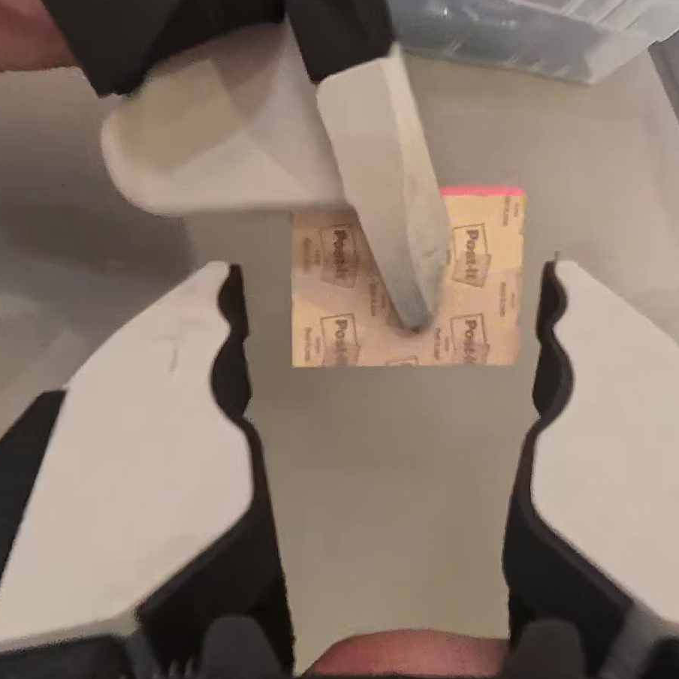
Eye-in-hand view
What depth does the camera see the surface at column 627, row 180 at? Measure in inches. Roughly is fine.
15 in.
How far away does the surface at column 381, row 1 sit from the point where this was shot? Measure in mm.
92 mm.
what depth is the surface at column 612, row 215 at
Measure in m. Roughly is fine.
0.35 m.
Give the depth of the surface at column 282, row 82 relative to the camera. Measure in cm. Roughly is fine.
11 cm.
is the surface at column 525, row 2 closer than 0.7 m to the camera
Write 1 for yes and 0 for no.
1
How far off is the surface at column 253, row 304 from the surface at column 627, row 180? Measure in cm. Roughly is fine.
28 cm.
